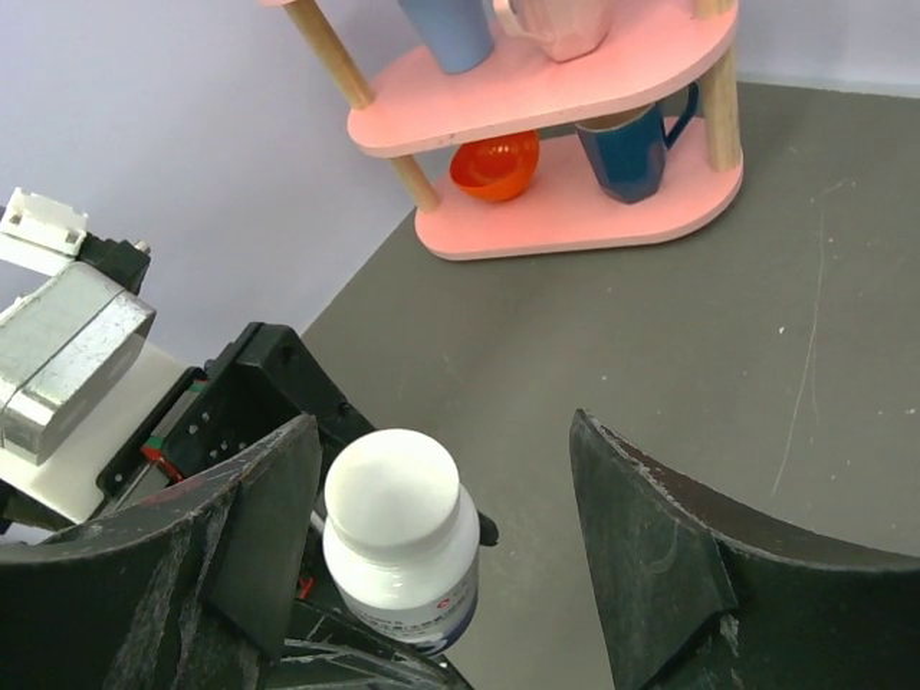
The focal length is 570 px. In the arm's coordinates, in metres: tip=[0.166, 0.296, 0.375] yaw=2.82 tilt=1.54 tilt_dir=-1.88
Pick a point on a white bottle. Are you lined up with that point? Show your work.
White bottle: at (400, 535)
Going straight down, the gripper lands at: (654, 652)
Error right in the picture ≈ -0.021 m
Error up in the picture ≈ -0.021 m, after correcting for the viewing angle (in raw pixels, the point is above the landing spot)
Picture right, in the arm's axes = (cos(yaw), sin(yaw)) = (cos(2.82), sin(2.82)) = (-0.949, 0.316)
Picture up, in the arm's axes = (-sin(yaw), cos(yaw)) = (-0.316, -0.949)
Move = error right × picture right + error up × picture up = -0.021 × (-0.949, 0.316) + (-0.021) × (-0.316, -0.949) = (0.027, 0.013) m
New position = tip + move = (0.166, 0.296) + (0.027, 0.013) = (0.193, 0.309) m
Length of the move = √(0.027² + 0.013²) = 0.030 m
Lined up (within 0.02 m)? 0.030 ≥ 0.02, so no
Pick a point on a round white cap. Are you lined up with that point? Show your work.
Round white cap: at (394, 480)
Going straight down, the gripper lands at: (654, 652)
Error right in the picture ≈ -0.023 m
Error up in the picture ≈ -0.004 m
Picture right, in the arm's axes = (cos(yaw), sin(yaw)) = (cos(2.82), sin(2.82)) = (-0.949, 0.316)
Picture up, in the arm's axes = (-sin(yaw), cos(yaw)) = (-0.316, -0.949)
Move = error right × picture right + error up × picture up = -0.023 × (-0.949, 0.316) + (-0.004) × (-0.316, -0.949) = (0.023, -0.003) m
New position = tip + move = (0.166, 0.296) + (0.023, -0.003) = (0.189, 0.293) m
Length of the move = √(0.023² + (-0.003)²) = 0.023 m
Lined up (within 0.02 m)? 0.023 ≥ 0.02, so no
